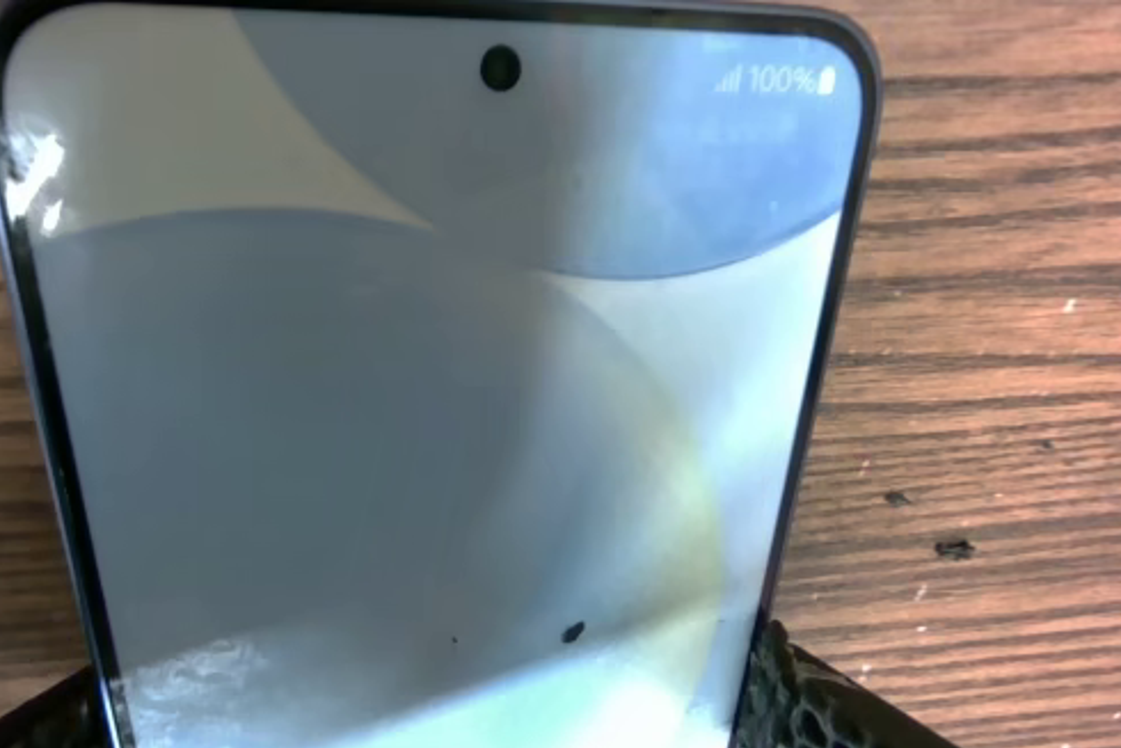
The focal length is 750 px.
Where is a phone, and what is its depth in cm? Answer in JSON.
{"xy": [426, 239], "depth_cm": 6.9}
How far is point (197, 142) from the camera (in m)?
0.064
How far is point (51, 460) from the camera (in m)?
0.075
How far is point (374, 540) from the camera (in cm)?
8.1
